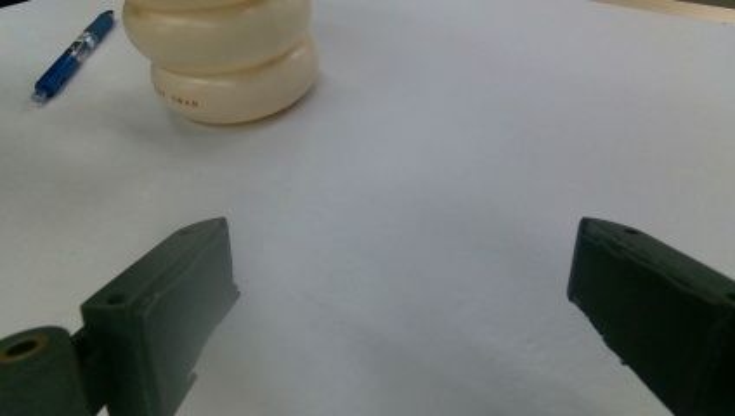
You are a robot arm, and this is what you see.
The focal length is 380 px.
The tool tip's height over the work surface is 0.041 m.
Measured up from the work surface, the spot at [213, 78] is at 0.032 m.
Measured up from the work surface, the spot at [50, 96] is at 0.000 m.
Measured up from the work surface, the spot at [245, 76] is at 0.031 m.
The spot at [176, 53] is 0.048 m above the work surface.
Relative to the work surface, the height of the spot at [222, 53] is 0.046 m.
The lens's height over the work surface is 0.129 m.
